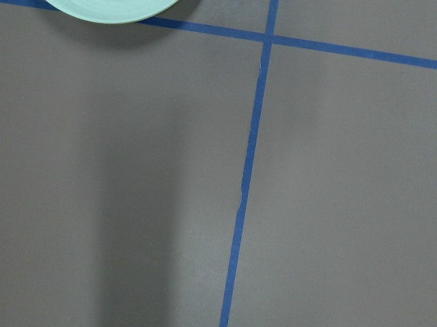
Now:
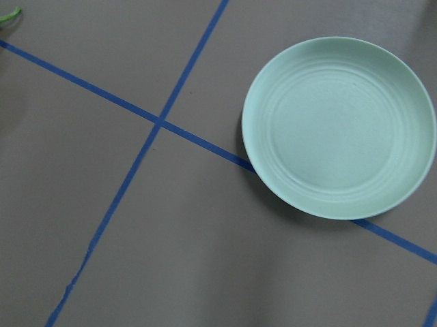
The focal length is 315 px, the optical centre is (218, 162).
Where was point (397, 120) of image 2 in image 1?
out of view
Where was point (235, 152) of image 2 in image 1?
out of view
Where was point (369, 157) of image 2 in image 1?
out of view
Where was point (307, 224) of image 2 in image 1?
[125, 44]
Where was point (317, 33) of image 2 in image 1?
out of view
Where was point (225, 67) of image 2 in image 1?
out of view
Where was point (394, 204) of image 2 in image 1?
out of view
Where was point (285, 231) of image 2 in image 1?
[105, 59]
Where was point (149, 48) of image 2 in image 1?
out of view
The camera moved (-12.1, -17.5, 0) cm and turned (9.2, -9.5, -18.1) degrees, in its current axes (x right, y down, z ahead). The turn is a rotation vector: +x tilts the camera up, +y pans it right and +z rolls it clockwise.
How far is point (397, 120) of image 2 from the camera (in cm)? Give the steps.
Match in image 1: out of view, so can't triangulate
Depth ≈ 39.6 cm
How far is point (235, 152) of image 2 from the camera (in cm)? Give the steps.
Match in image 1: out of view, so can't triangulate
Depth ≈ 42.6 cm
